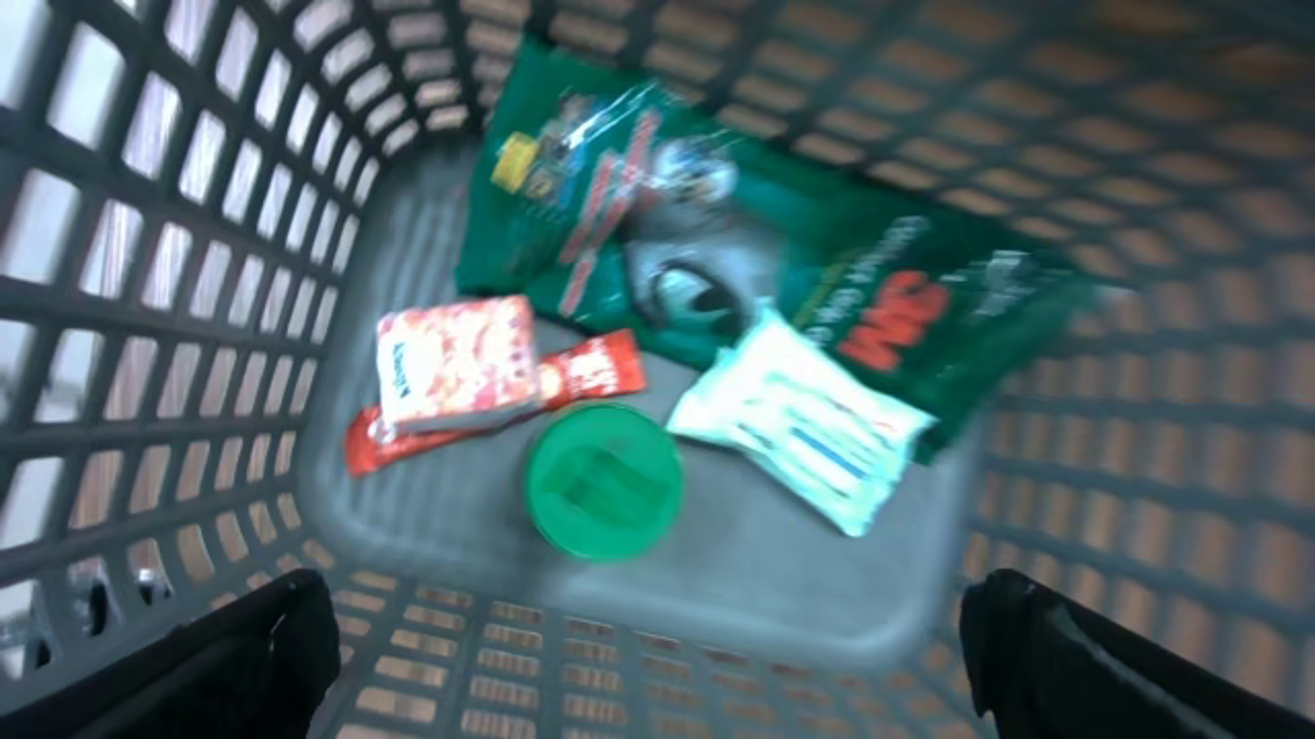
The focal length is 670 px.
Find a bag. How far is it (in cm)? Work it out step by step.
Location: (654, 224)
Opposite edges: (481, 156), (1028, 358)
Apparent size = √((1028 − 481)² + (358 − 156)²) = 583 px
Real size ≈ 28.2 cm
Depth = focal length × real size / apparent size = 670 × 28.2 / 583 = 32.4 cm
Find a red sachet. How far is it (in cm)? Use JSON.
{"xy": [596, 370], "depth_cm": 34.4}
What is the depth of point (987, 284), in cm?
31.9
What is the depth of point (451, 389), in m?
0.309
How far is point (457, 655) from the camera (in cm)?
27.0
